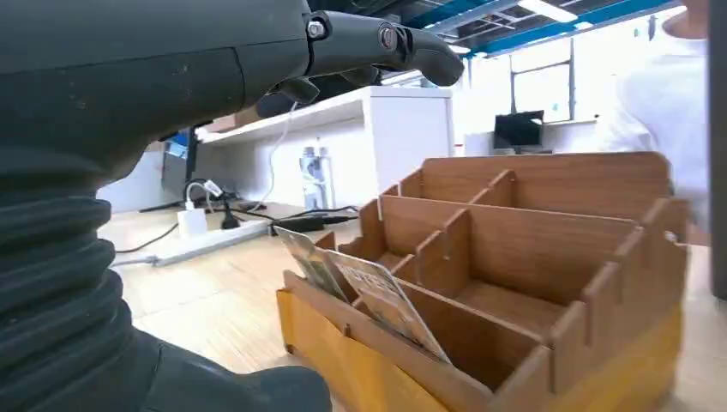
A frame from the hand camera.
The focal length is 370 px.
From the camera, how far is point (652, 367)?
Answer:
around 0.181 m
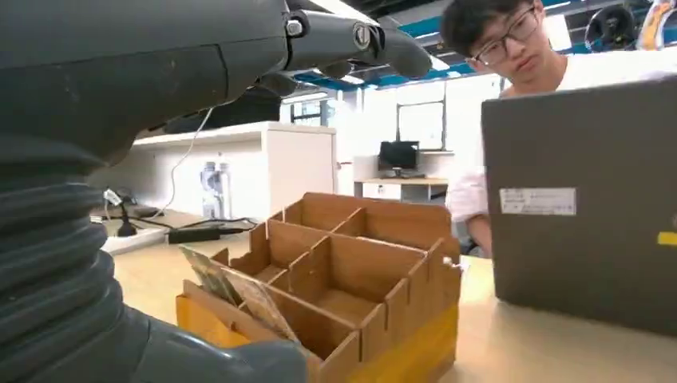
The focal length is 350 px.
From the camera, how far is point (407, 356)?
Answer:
around 0.237 m
